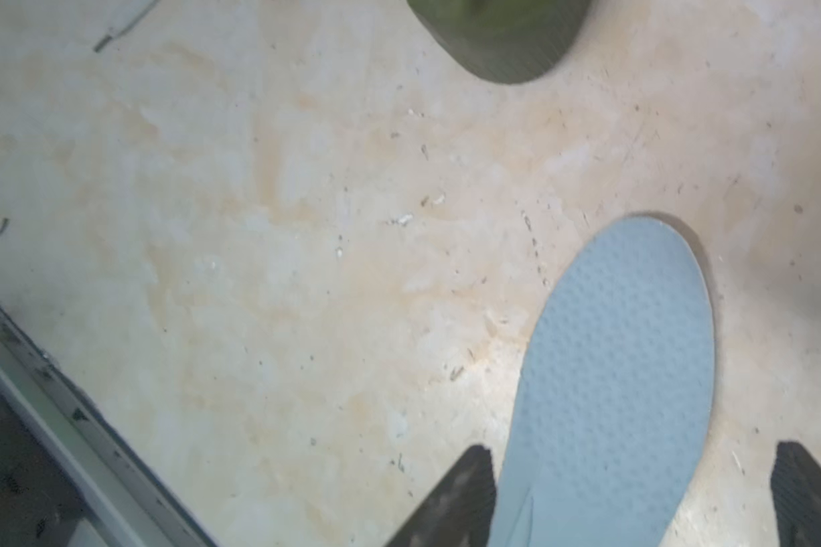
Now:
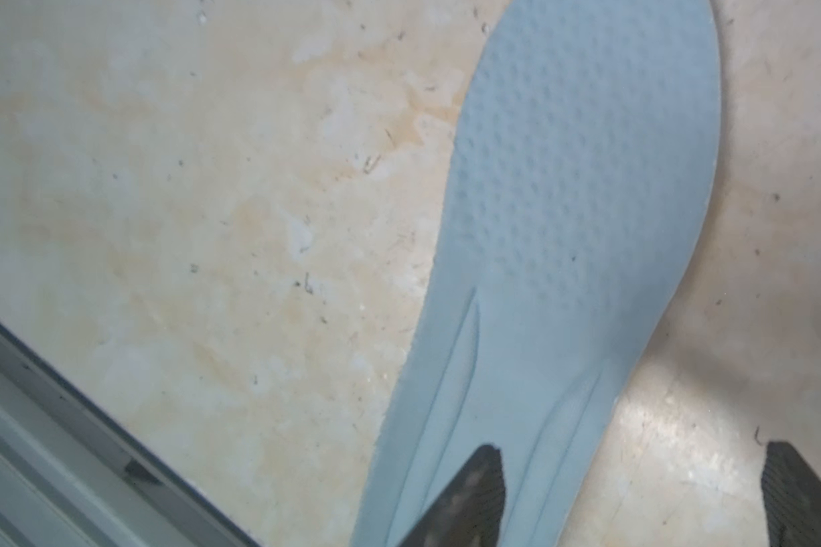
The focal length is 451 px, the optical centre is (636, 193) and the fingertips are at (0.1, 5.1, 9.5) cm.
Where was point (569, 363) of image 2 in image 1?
out of view
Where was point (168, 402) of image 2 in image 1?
out of view
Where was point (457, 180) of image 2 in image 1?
[522, 401]
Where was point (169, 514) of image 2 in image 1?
out of view
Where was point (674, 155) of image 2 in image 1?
[680, 394]
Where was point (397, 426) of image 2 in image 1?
out of view
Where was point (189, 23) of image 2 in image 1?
[329, 254]
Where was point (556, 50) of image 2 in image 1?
[596, 308]
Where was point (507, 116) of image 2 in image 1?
[560, 354]
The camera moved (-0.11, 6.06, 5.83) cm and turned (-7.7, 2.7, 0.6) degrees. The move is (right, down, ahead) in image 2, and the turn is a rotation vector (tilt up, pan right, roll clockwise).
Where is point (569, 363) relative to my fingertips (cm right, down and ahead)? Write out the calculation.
Same point in image 1: out of view, so can't triangulate
Depth ≈ 14.2 cm
Right of the camera ≈ -2.1 cm
Down from the camera ≈ 5.0 cm
Offset = (right, down, depth) − fingertips = (-2.1, 5.0, 14.2) − (0.1, 5.1, 9.5) = (-2.2, -0.1, 4.7) cm
Between the fingers? no
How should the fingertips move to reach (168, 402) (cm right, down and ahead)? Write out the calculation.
Same point in image 1: out of view, so can't triangulate
Depth ≈ 17.9 cm
Right of the camera ≈ -18.7 cm
Down from the camera ≈ 7.7 cm
Offset = (right, down, depth) − fingertips = (-18.7, 7.7, 17.9) − (0.1, 5.1, 9.5) = (-18.8, 2.6, 8.4) cm
Between the fingers? no
